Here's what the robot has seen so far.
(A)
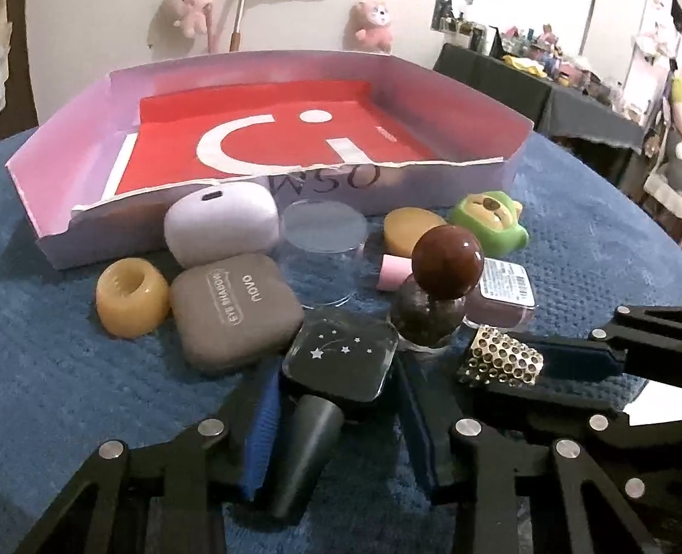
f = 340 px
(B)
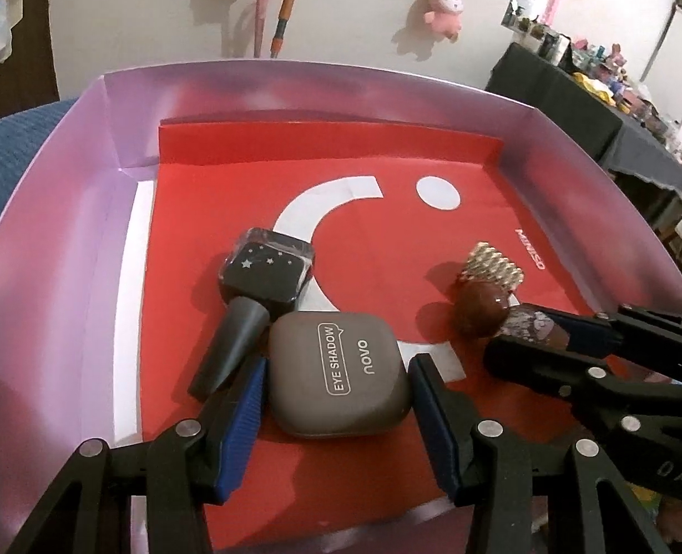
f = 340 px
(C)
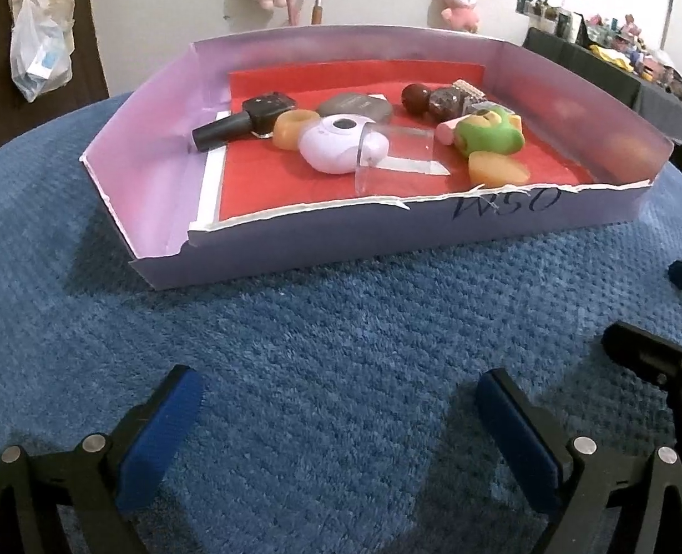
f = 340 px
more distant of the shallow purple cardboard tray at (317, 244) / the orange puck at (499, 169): the orange puck
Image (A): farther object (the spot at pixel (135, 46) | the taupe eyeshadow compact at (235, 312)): the spot at pixel (135, 46)
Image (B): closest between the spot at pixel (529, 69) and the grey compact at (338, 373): the grey compact at (338, 373)
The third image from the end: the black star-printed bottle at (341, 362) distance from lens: 4.4 in
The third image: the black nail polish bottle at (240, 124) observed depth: 8.5 in
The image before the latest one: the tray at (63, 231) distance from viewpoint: 4.4 in
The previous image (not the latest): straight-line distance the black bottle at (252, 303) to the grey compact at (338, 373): 1.7 in
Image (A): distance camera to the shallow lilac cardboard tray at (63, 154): 6.0 in
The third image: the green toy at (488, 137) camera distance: 7.4 in
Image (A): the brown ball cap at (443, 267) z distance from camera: 4.3 in
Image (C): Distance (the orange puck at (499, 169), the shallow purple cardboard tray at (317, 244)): 4.7 in
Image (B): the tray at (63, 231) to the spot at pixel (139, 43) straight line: 48.3 in
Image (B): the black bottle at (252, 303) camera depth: 5.0 in
